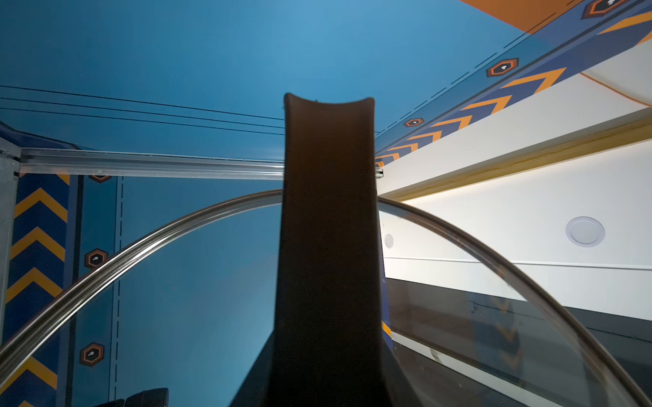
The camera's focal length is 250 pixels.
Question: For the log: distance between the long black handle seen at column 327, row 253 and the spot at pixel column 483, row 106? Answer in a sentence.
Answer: In the real scene, the long black handle seen at column 327, row 253 and the spot at pixel column 483, row 106 are separated by 60.7 cm, point to point.

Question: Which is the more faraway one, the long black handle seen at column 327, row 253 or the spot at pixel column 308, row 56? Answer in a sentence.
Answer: In terms of distance to the camera, between the long black handle seen at column 327, row 253 and the spot at pixel column 308, row 56 the larger belongs to the spot at pixel column 308, row 56.

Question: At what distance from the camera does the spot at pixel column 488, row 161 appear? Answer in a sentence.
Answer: Relative to the camera, the spot at pixel column 488, row 161 sits at a depth of 174.9 cm.

